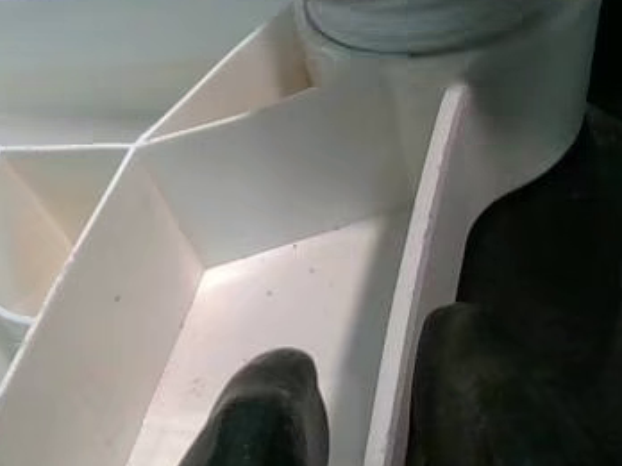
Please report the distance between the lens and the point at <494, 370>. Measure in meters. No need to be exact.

The camera is 0.08 meters from the point at <494, 370>.

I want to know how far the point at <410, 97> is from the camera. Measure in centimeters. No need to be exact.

Looks like 13 centimeters.

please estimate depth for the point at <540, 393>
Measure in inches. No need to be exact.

Close to 3 inches.

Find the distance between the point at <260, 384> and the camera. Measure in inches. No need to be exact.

Close to 3 inches.

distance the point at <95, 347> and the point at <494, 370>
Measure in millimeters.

Around 73 millimeters, point to point.

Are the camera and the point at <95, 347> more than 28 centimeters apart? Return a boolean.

False

